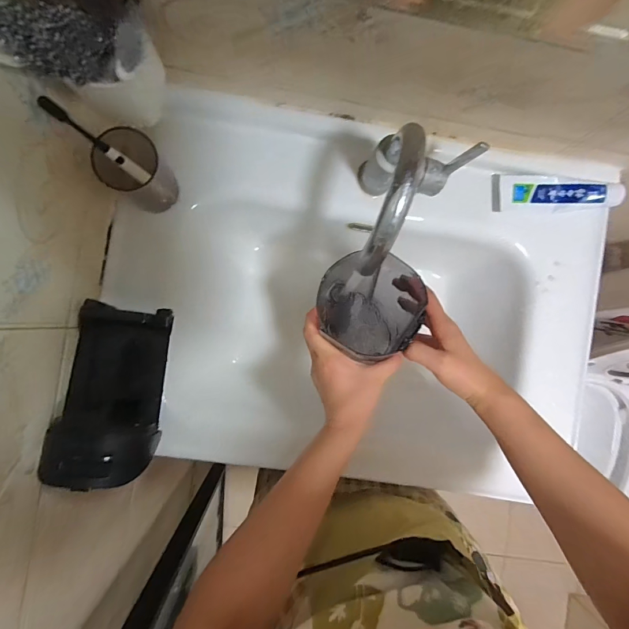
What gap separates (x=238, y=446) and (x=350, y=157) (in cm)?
46.9

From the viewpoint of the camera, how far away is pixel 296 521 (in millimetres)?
360

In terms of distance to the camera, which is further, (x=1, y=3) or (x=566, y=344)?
(x=566, y=344)

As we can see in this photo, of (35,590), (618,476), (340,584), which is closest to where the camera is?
(340,584)

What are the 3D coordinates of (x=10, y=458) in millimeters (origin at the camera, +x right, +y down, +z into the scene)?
(-310, 147, 373)

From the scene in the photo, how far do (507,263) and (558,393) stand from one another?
0.672ft

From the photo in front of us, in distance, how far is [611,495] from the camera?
0.31 metres

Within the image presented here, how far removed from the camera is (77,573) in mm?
556

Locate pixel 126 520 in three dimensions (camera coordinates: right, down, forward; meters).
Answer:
(-0.373, 0.408, 0.725)

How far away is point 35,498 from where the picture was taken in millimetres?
427

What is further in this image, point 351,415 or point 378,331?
point 378,331

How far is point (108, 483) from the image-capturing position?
40.6cm

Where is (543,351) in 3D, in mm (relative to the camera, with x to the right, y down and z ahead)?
(339, 55, 541)

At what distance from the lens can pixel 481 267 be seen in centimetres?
56.9

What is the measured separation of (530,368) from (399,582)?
350 mm

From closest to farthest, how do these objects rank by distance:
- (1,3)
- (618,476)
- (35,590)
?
(1,3), (35,590), (618,476)

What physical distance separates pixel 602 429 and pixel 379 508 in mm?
947

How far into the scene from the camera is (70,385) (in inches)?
17.61

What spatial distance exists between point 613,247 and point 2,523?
188.1cm

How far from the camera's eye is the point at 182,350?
55.1 cm

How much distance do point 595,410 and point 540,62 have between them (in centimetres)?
101.7

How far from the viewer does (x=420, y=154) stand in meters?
0.31

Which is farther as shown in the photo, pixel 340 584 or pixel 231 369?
pixel 231 369
